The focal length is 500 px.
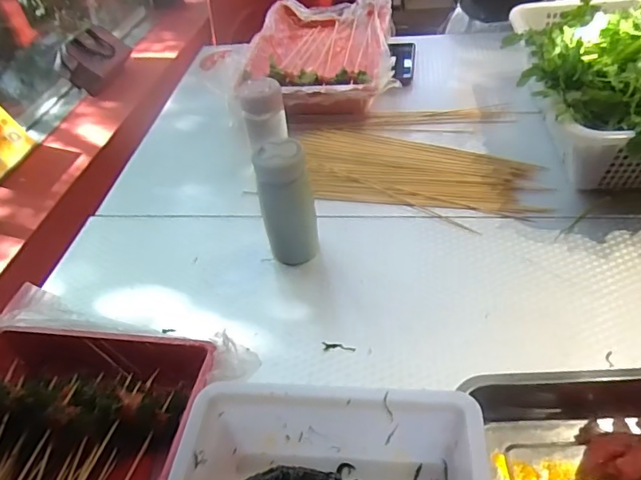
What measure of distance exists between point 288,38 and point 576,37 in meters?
0.570

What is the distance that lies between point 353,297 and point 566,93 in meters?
0.376

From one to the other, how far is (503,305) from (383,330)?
14.3 cm

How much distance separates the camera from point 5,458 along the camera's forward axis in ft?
1.395

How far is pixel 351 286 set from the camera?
629 mm

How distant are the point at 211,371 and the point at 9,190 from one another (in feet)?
3.178

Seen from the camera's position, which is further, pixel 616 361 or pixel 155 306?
pixel 155 306

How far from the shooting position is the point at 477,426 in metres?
0.394

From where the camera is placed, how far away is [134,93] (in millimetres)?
1597

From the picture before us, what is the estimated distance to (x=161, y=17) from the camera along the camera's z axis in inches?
74.07

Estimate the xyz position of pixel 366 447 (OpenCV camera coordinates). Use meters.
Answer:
(0.042, 0.191, 0.459)

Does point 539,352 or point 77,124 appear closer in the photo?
point 539,352

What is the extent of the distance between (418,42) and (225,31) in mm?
841

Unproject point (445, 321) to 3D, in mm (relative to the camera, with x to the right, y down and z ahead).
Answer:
(145, 95, 581)

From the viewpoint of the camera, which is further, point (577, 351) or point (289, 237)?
point (289, 237)

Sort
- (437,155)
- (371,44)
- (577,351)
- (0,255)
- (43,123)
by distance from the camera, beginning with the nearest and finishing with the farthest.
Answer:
1. (577,351)
2. (437,155)
3. (371,44)
4. (0,255)
5. (43,123)

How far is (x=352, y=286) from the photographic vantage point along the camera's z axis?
2.067 ft

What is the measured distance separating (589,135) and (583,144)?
17 millimetres

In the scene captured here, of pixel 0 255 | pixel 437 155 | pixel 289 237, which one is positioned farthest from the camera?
pixel 0 255

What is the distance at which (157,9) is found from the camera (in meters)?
1.927

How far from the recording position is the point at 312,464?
0.480 m

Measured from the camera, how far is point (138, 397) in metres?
0.468

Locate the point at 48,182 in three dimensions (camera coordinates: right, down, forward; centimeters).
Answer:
(-65.9, -13.8, 122.0)
